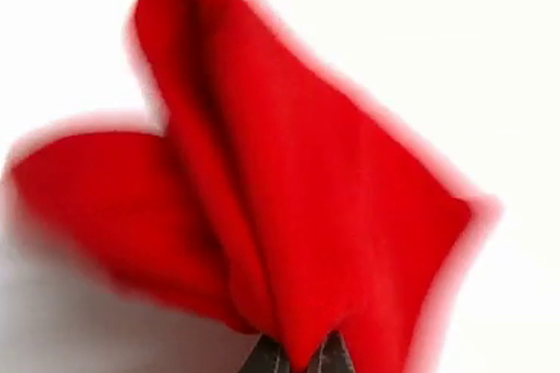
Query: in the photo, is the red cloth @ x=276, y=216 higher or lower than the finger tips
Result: The red cloth @ x=276, y=216 is higher in the photo.
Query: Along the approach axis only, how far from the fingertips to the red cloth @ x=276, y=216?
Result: About 2.1 cm, forward only.
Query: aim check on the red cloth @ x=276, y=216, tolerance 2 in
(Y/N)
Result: Y
